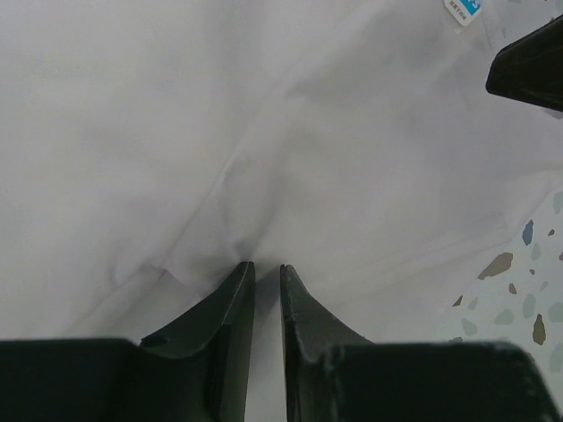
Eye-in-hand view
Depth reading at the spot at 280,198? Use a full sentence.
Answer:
Looking through the camera, the spot at 280,198 is about 6.2 inches away.
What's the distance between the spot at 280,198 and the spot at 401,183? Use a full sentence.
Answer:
The direct distance between the spot at 280,198 and the spot at 401,183 works out to 2.7 inches.
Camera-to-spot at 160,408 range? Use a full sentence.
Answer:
From the lens, the spot at 160,408 is about 1.7 inches away.
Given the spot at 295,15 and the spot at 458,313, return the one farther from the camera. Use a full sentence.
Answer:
For the spot at 295,15 versus the spot at 458,313, the deeper object is the spot at 458,313.
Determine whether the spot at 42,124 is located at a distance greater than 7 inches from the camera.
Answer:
no
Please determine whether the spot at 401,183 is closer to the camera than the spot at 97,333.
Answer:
no
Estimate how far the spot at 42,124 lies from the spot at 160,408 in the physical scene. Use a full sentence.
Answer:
The segment joining the spot at 160,408 and the spot at 42,124 has a length of 4.9 inches.
